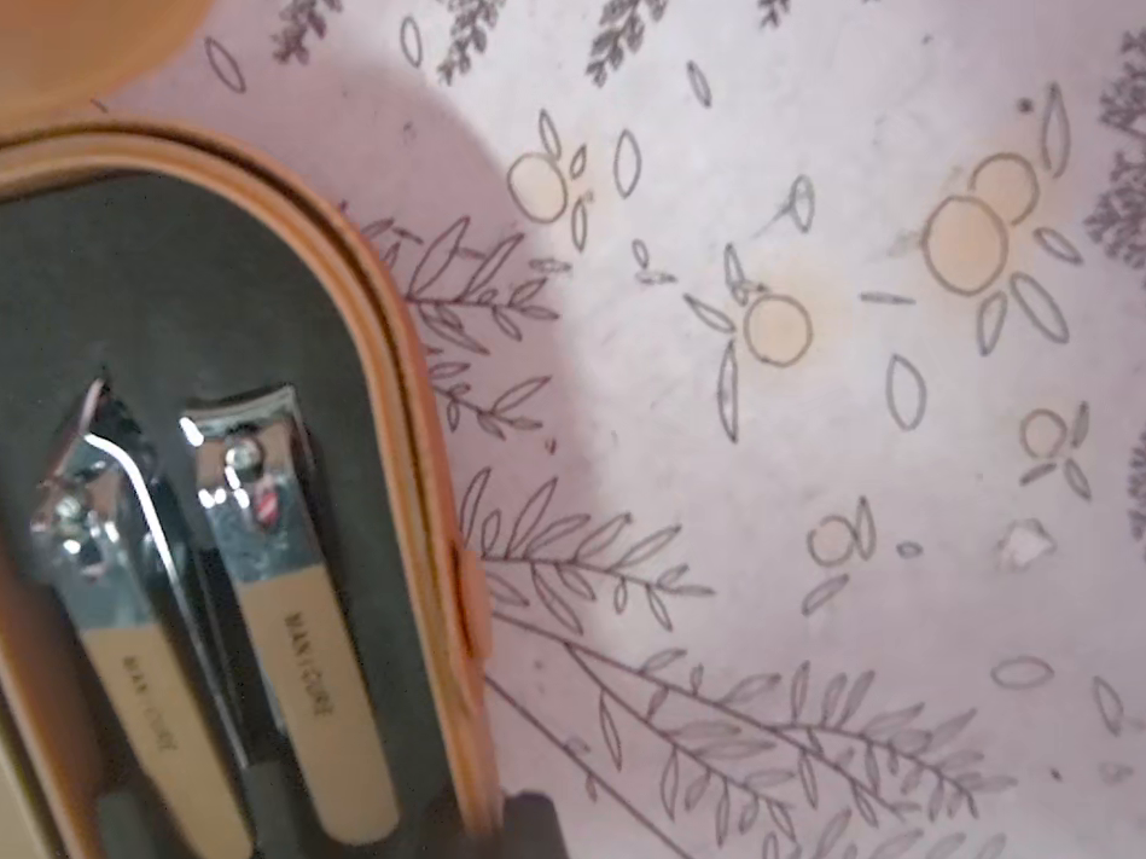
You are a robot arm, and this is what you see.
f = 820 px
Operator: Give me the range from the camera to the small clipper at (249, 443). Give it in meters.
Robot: 0.090 meters
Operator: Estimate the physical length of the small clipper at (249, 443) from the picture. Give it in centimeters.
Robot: 5.1 centimeters
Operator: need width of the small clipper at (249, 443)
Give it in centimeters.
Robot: 1.1 centimeters
